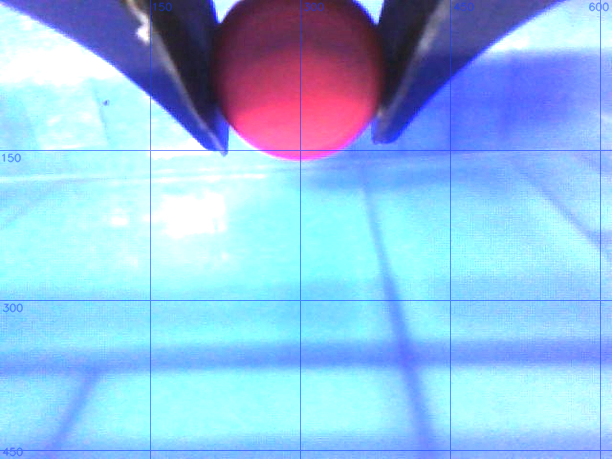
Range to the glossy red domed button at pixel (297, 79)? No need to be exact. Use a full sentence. The range from the camera to the glossy red domed button at pixel (297, 79) is 10 centimeters.
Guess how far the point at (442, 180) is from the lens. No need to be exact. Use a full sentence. From where the picture was taken, the point at (442, 180) is about 19 centimeters away.
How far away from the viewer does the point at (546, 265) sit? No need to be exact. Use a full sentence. The point at (546, 265) lies at roughly 14 centimeters from the camera.
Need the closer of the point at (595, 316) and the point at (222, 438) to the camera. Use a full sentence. Of the point at (595, 316) and the point at (222, 438), nearest the camera position is the point at (222, 438).
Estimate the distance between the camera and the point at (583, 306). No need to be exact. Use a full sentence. The camera is separated from the point at (583, 306) by 12 centimeters.
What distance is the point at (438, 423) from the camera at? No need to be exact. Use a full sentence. From where the picture was taken, the point at (438, 423) is about 9 centimeters away.
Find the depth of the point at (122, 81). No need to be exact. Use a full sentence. The picture puts the point at (122, 81) at a depth of 20 centimeters.
